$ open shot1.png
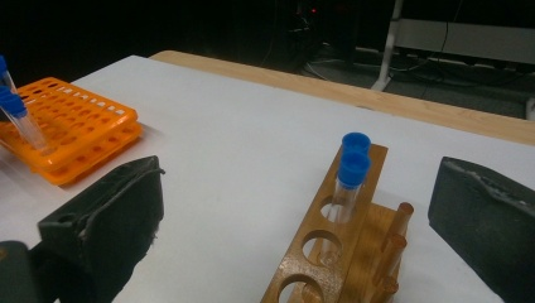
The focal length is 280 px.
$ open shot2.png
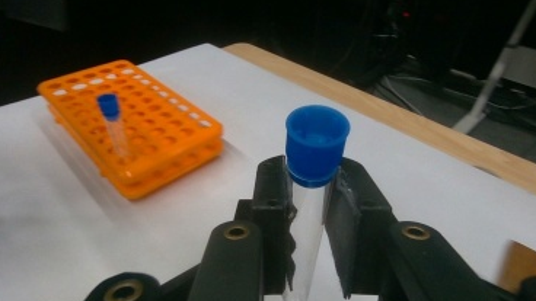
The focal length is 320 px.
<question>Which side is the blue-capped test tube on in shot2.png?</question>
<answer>Left</answer>
